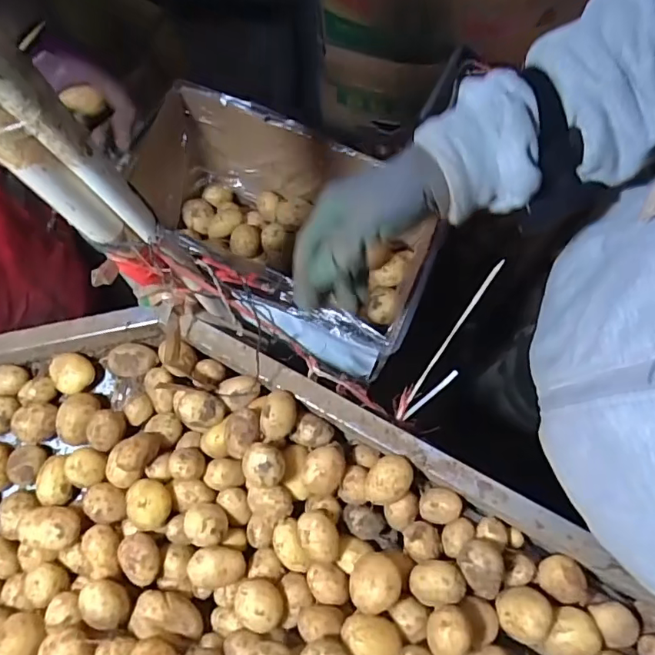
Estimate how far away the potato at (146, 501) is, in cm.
53.7
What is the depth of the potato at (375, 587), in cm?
49.2
